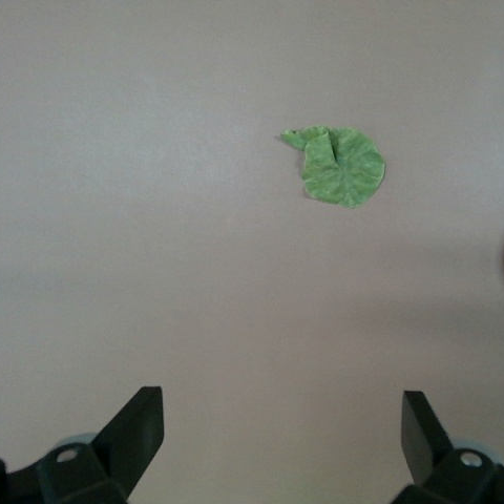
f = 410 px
the lettuce depth = 562 millimetres
required jaw opening for the lettuce = 109 millimetres
